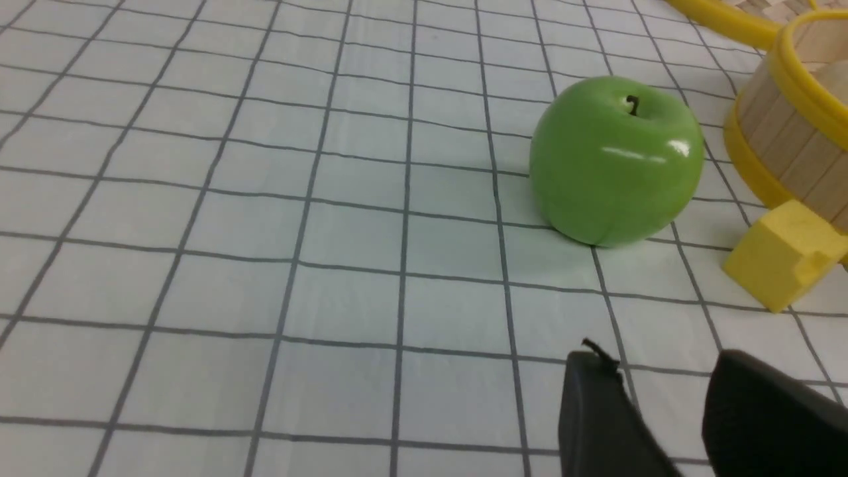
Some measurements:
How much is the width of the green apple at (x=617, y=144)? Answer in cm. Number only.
7.7

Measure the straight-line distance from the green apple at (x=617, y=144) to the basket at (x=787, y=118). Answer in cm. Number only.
14.7

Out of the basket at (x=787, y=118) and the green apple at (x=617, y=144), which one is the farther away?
basket

